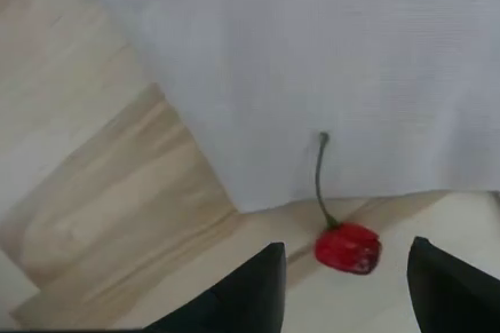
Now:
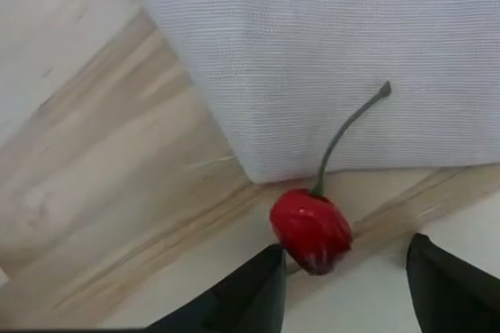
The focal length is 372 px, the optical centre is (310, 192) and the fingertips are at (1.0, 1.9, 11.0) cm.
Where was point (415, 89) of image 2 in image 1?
[356, 137]
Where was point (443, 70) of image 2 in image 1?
[374, 122]
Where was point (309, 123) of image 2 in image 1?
[279, 164]
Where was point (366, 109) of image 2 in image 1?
[322, 153]
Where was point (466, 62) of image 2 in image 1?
[390, 121]
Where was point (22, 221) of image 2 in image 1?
[52, 244]
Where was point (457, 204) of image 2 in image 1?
[388, 222]
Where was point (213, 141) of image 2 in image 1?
[206, 179]
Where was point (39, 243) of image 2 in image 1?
[65, 261]
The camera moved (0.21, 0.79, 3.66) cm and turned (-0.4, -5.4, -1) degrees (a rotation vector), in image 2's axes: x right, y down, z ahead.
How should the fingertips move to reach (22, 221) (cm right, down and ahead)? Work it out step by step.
In image 1: (52, 244)
Lens distortion: small
Corrected for the turn = (52, 244) rotated by (0.4, 5.4, 1) degrees = (100, 234)
Parallax in x = 100 - 22 = 78 px
Pixels from centre = 100 - 310 = -210 px
Depth = (focal length * move right - pixels from centre * move ahead) / parallax = (372 * 0.21 - (-210) * 3.66) / 78 = (78.12 - (-768.6)) / 78 = 846.72 / 78 = 10.9 cm
Right of the camera: about -8.6 cm
Down from the camera: about 0.8 cm
From the fingertips = (right, down, depth) - fingertips = (-8.6, 0.8, 10.9) - (1.0, 1.9, 11.0) = (-9.6, -1.1, -0.1) cm
Between the fingers? no
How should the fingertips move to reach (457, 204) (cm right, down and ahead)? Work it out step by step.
In image 1: (388, 222)
Lens distortion: small
Corrected for the turn = (388, 222) rotated by (0.4, 5.4, 1) degrees = (425, 222)
Parallax in x = 425 - 457 = -32 px
Pixels from centre = 425 - 310 = 115 px
Depth = (focal length * move right - pixels from centre * move ahead) / parallax = (372 * 0.21 - 115 * 3.66) / (-32) = (78.12 - 420.9) / (-32) = -342.78 / (-32) = 10.7 cm
Right of the camera = (x - centre x) * depth / focal length = (457 - 310) * 10.7 / 372 = 4.2 cm
Down from the camera = (y - centre y) * depth / focal length = (204 - 192) * 10.7 / 372 = 0.3 cm
From the fingertips = (right, down, depth) - fingertips = (4.2, 0.3, 10.7) - (1.0, 1.9, 11.0) = (3.2, -1.6, -0.3) cm
Between the fingers? maybe
